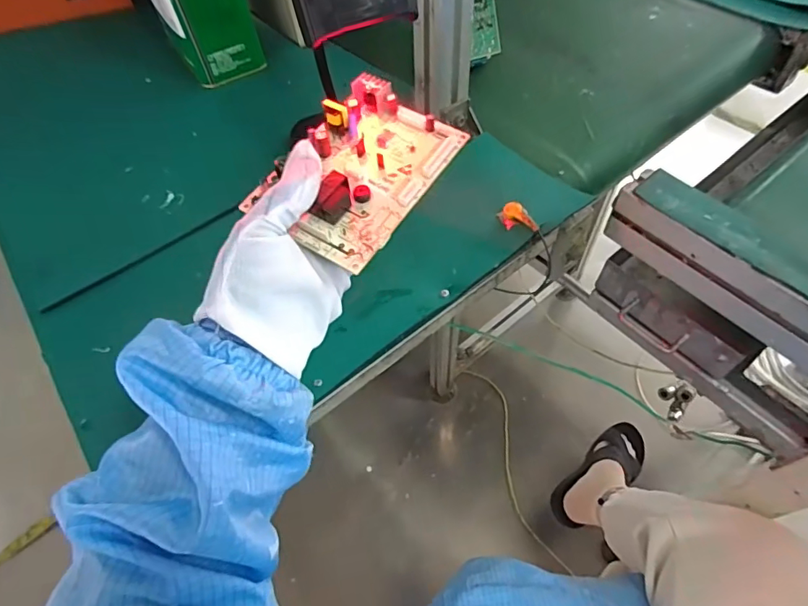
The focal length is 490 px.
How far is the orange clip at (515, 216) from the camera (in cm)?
43.6
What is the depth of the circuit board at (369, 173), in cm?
33.1
